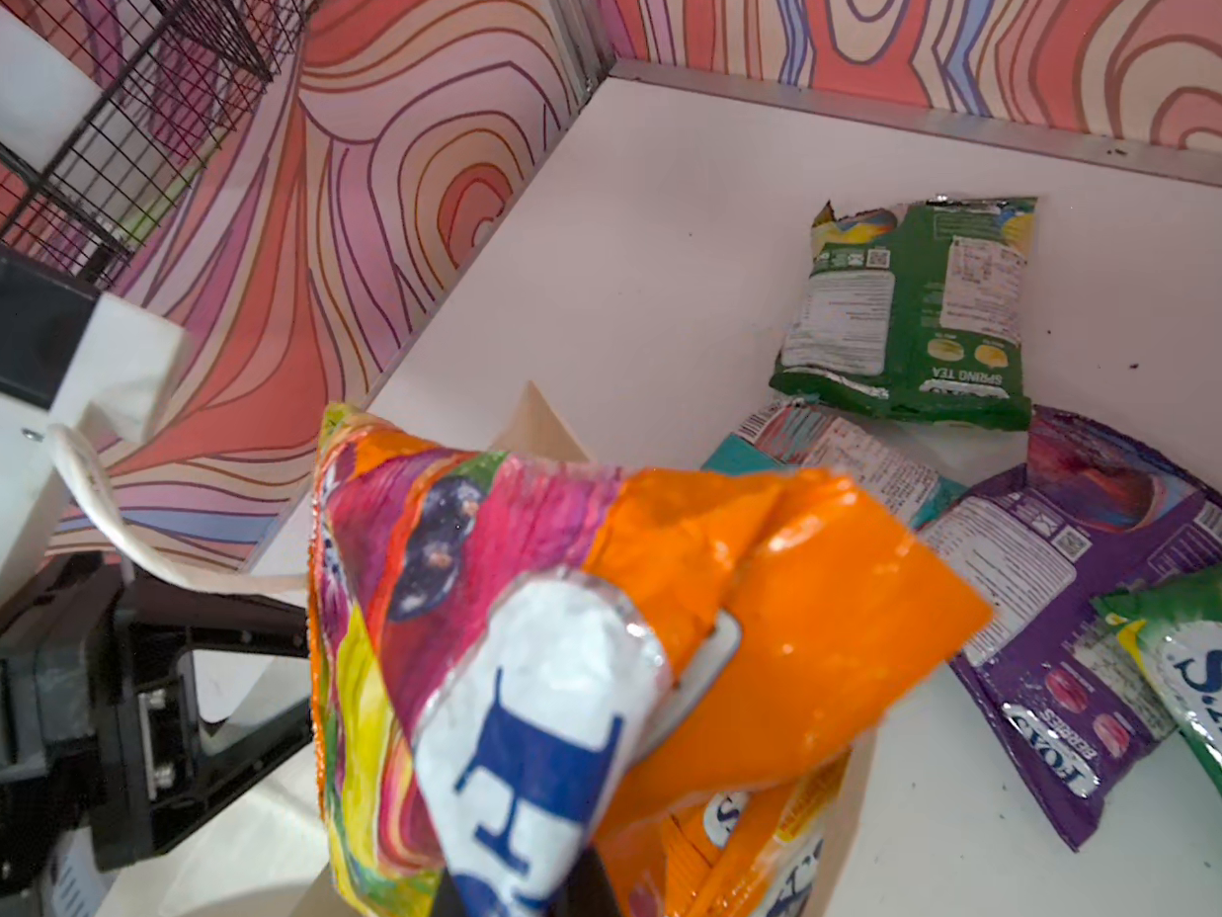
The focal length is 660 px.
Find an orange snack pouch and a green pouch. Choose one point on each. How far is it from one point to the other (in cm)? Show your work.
Orange snack pouch: pixel (733, 635), depth ≈ 6.9 cm
Green pouch: pixel (912, 315), depth ≈ 39.7 cm
Offset in the image plane ≈ 23.6 cm
Depth offset = 39.7 - 6.9 = 32.8 cm
Straight-line distance = sqrt(offset in the image plane^2 + depth offset^2) = sqrt(23.6^2 + 32.8^2) = 40.4 cm
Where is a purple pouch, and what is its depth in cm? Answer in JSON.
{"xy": [1079, 593], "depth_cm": 30.2}
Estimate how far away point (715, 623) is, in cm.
6.8
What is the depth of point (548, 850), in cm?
6.5
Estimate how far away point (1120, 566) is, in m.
0.301
